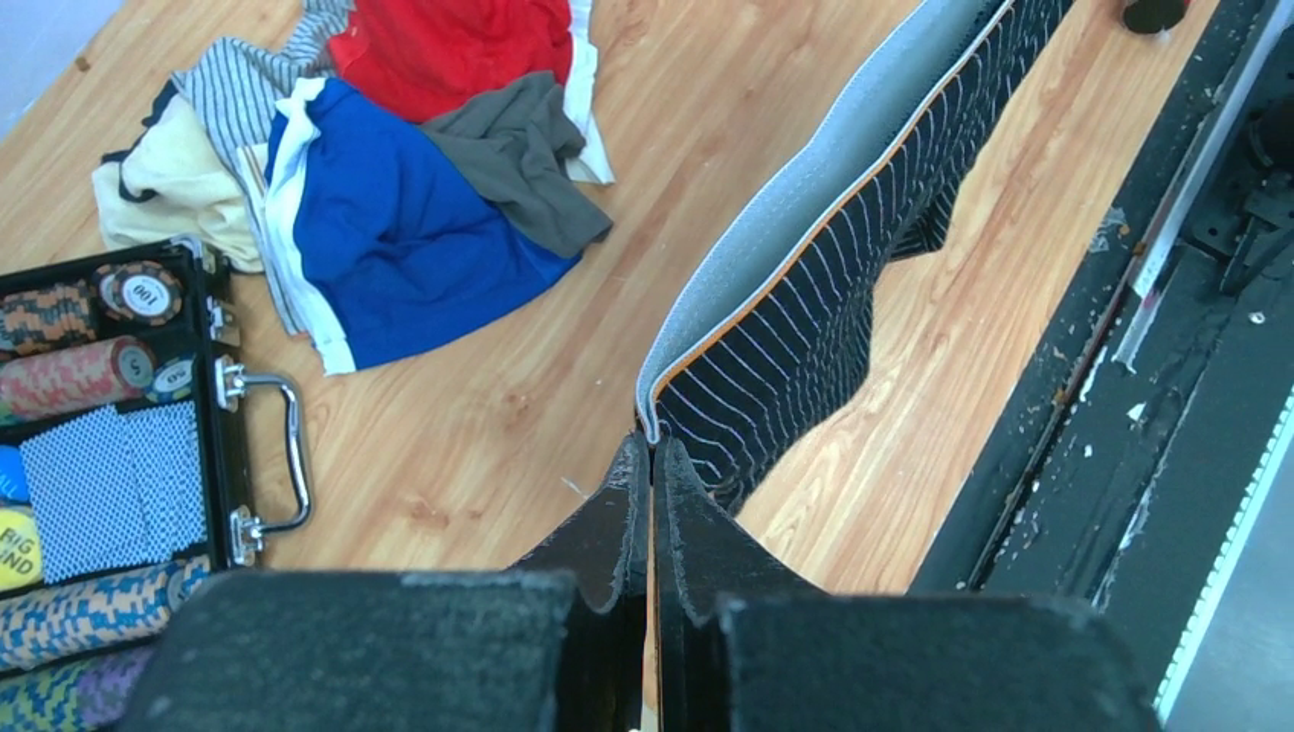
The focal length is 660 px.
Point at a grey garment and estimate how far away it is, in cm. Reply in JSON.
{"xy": [510, 136], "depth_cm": 41.9}
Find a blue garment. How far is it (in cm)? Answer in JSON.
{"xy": [406, 266], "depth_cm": 42.1}
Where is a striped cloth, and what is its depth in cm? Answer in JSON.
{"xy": [753, 372], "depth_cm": 17.4}
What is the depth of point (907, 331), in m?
0.444
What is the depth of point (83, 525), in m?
0.395
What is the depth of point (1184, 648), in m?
0.400
